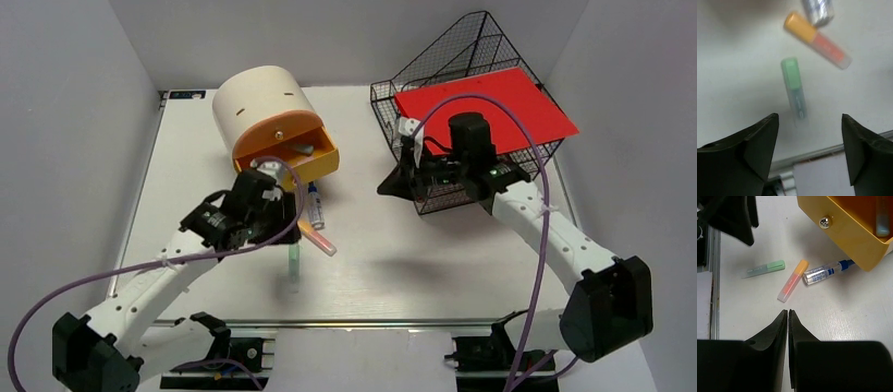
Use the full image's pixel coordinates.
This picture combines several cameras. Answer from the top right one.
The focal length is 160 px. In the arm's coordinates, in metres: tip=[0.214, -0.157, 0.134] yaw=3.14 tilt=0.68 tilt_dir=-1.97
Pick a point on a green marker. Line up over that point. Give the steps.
Green marker: at (794, 88)
Going straight down, the gripper lands at: (791, 92)
Error right in the picture ≈ 0.005 m
Error up in the picture ≈ 0.007 m
Picture right, in the arm's axes = (cos(yaw), sin(yaw)) = (cos(3.14), sin(3.14)) = (-1.000, 0.002)
Picture up, in the arm's axes = (-sin(yaw), cos(yaw)) = (-0.002, -1.000)
Move = error right × picture right + error up × picture up = 0.005 × (-1.000, 0.002) + 0.007 × (-0.002, -1.000) = (-0.005, -0.007) m
Target = tip + move = (0.214, -0.157) + (-0.005, -0.007) = (0.209, -0.164) m
Length of the move = √((-0.005)² + (-0.007)²) = 0.009 m
Lined up already (within 0.02 m)? 0.009 < 0.02, so yes
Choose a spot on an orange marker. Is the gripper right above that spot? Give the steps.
Orange marker: at (818, 41)
Going straight down, the gripper lands at: (791, 92)
Error right in the picture ≈ 0.041 m
Error up in the picture ≈ 0.076 m
Picture right, in the arm's axes = (cos(yaw), sin(yaw)) = (cos(3.14), sin(3.14)) = (-1.000, 0.002)
Picture up, in the arm's axes = (-sin(yaw), cos(yaw)) = (-0.002, -1.000)
Move = error right × picture right + error up × picture up = 0.041 × (-1.000, 0.002) + 0.076 × (-0.002, -1.000) = (-0.041, -0.076) m
Target = tip + move = (0.214, -0.157) + (-0.041, -0.076) = (0.173, -0.233) m
Length of the move = √((-0.041)² + (-0.076)²) = 0.086 m
Lined up (within 0.02 m)? 0.086 ≥ 0.02, so no
